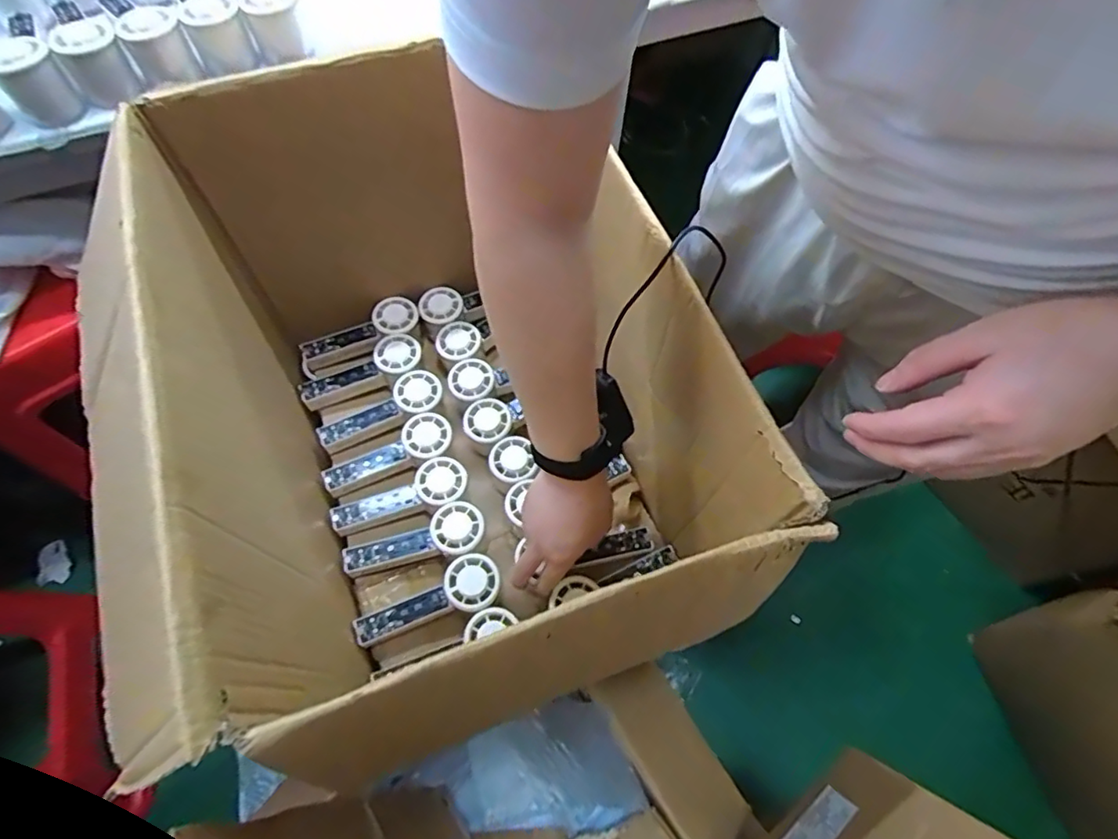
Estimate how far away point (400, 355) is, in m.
0.717
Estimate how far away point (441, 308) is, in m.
0.766
